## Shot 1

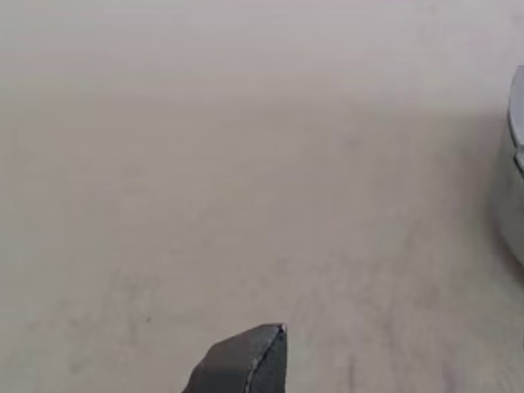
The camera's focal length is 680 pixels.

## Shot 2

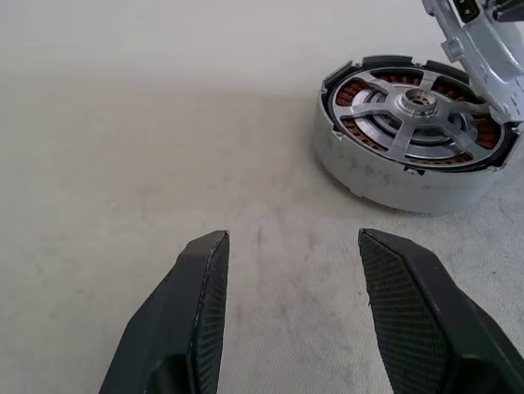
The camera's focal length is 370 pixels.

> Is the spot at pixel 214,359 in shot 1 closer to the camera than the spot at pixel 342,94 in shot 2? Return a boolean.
True
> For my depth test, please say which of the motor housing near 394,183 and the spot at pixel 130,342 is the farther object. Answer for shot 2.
motor housing near 394,183
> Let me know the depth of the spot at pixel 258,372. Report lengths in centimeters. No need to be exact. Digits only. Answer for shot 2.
12
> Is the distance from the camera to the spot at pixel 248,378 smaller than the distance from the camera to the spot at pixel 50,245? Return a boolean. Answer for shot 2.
True
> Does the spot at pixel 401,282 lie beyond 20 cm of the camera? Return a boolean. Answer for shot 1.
False
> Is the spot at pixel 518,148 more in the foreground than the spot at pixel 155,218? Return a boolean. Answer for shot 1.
True
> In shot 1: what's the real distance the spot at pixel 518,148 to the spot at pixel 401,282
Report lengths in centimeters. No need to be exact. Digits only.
4
